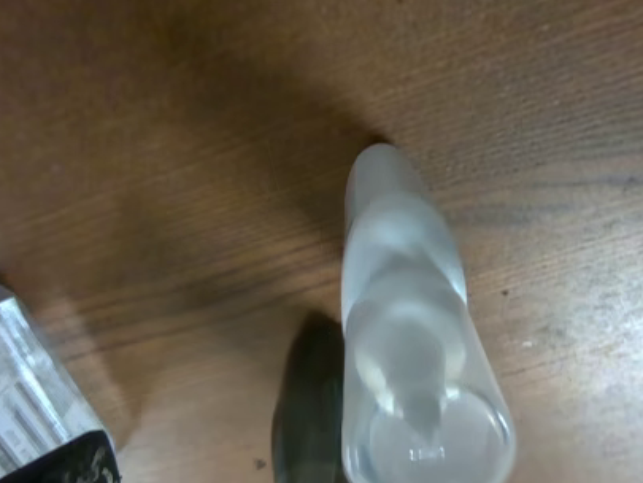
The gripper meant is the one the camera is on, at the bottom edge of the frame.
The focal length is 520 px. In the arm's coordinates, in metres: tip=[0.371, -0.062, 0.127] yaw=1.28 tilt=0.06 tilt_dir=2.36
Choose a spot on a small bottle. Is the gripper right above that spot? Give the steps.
Small bottle: pixel (427, 431)
Where the gripper would land: (364, 460)
Error right in the image ≈ 0.012 m
Error up in the image ≈ 0.010 m
Image right, in the arm's axes = (cos(yaw), sin(yaw)) = (cos(1.28), sin(1.28)) = (0.287, 0.958)
Image up, in the arm's axes = (-sin(yaw), cos(yaw)) = (-0.958, 0.287)
Move = error right × image right + error up × image up = 0.012 × (0.287, 0.958) + 0.010 × (-0.958, 0.287) = (-0.006, 0.014) m
New position = tip + move = (0.371, -0.062) + (-0.006, 0.014) = (0.365, -0.048) m
Length of the move = √((-0.006)² + 0.014²) = 0.015 m
Lined up (within 0.02 m)? 0.015 < 0.02, so yes
